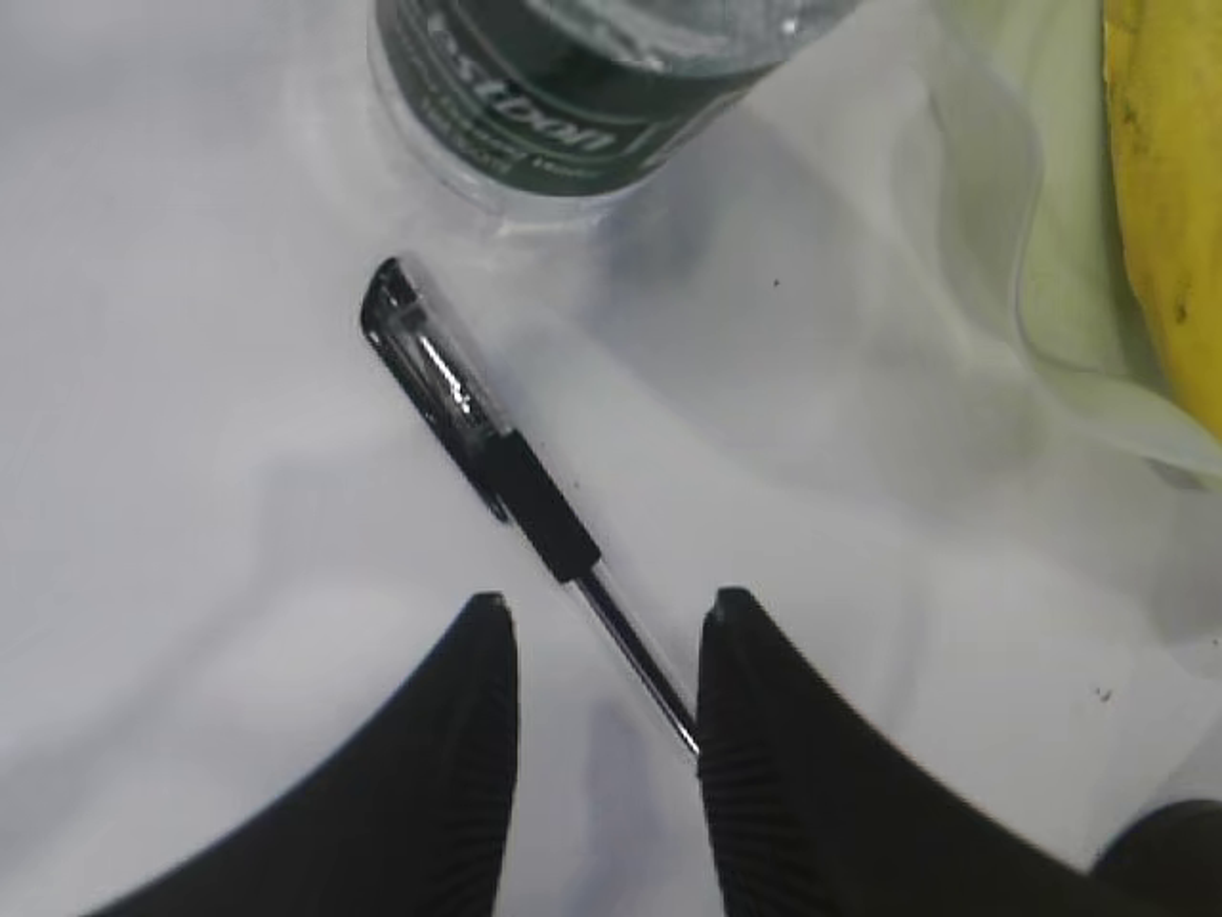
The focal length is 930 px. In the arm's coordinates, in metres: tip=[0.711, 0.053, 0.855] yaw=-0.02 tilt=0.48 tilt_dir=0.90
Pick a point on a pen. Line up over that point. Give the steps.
Pen: pixel (501, 472)
Spot straight below the gripper: (496, 537)
Offset right in the picture: about 0.000 m
Offset up in the picture: about 0.013 m
Picture right, in the arm's axes = (cos(yaw), sin(yaw)) = (cos(-0.02), sin(-0.02)) = (1.000, -0.020)
Picture up, in the arm's axes = (-sin(yaw), cos(yaw)) = (0.020, 1.000)
Move = offset right * picture right + offset up * picture up = 0.000 * (1.000, -0.020) + 0.013 * (0.020, 1.000) = (0.000, 0.013) m
Target = tip + move = (0.711, 0.053) + (0.000, 0.013) = (0.711, 0.066) m
Distance to move = sqrt(0.000^2 + 0.013^2) = 0.013 m
Already lined up (within 0.02 m)? 0.013 < 0.02, so yes
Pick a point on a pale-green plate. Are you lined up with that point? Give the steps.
Pale-green plate: pixel (1039, 268)
Spot straight below the gripper: (496, 537)
Offset right in the picture: about 0.132 m
Offset up in the picture: about 0.057 m
Picture right, in the arm's axes = (cos(yaw), sin(yaw)) = (cos(-0.02), sin(-0.02)) = (1.000, -0.020)
Picture up, in the arm's axes = (-sin(yaw), cos(yaw)) = (0.020, 1.000)
Move = offset right * picture right + offset up * picture up = 0.132 * (1.000, -0.020) + 0.057 * (0.020, 1.000) = (0.133, 0.054) m
Target = tip + move = (0.711, 0.053) + (0.133, 0.054) = (0.844, 0.107) m
Distance to move = sqrt(0.133^2 + 0.054^2) = 0.144 m
Lined up (within 0.02 m)? 0.144 >= 0.02, so no
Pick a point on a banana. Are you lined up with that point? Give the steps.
Banana: pixel (1171, 211)
Spot straight below the gripper: (496, 537)
Offset right in the picture: about 0.143 m
Offset up in the picture: about 0.067 m
Picture right, in the arm's axes = (cos(yaw), sin(yaw)) = (cos(-0.02), sin(-0.02)) = (1.000, -0.020)
Picture up, in the arm's axes = (-sin(yaw), cos(yaw)) = (0.020, 1.000)
Move = offset right * picture right + offset up * picture up = 0.143 * (1.000, -0.020) + 0.067 * (0.020, 1.000) = (0.144, 0.064) m
Target = tip + move = (0.711, 0.053) + (0.144, 0.064) = (0.855, 0.117) m
Distance to move = sqrt(0.144^2 + 0.064^2) = 0.158 m
Lined up (within 0.02 m)? 0.158 >= 0.02, so no
